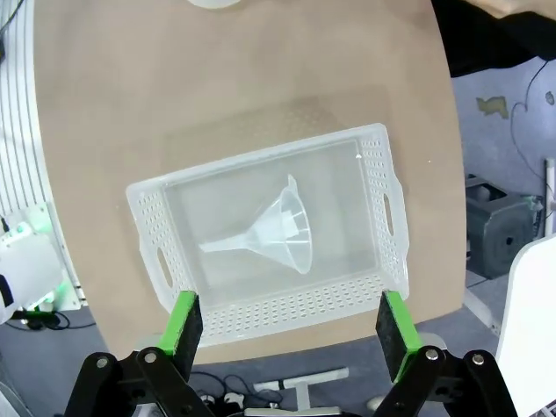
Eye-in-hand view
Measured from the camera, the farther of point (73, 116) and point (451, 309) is point (451, 309).
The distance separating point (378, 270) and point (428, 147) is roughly 18.5 centimeters.
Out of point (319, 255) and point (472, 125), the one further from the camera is point (472, 125).
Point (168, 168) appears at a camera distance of 39.1 centimeters.
